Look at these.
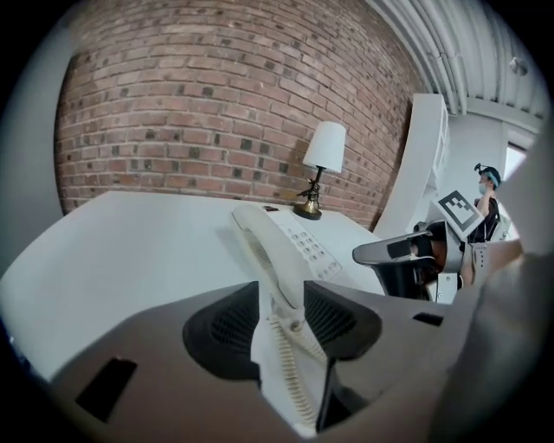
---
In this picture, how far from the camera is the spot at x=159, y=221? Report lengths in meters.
0.266 metres.
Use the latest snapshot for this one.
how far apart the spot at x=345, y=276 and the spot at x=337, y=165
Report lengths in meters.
0.363 metres.
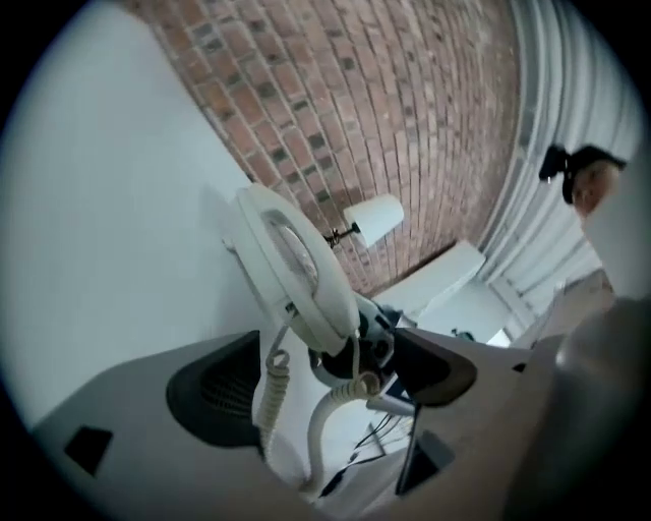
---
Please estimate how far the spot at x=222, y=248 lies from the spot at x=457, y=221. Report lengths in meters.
1.374 metres.
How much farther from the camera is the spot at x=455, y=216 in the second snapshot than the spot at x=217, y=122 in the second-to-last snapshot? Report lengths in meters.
0.501 metres.
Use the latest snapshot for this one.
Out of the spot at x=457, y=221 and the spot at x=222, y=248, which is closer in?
The spot at x=222, y=248.
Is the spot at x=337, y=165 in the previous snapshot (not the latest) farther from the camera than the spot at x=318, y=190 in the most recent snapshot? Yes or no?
No.
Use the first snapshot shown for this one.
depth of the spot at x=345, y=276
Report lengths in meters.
0.262 metres.
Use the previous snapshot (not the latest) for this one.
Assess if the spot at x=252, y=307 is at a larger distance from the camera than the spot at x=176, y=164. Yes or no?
No.
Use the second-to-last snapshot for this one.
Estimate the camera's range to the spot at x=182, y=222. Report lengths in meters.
0.293 metres.
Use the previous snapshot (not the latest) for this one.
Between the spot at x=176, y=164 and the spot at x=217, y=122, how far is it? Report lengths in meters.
0.219 metres.
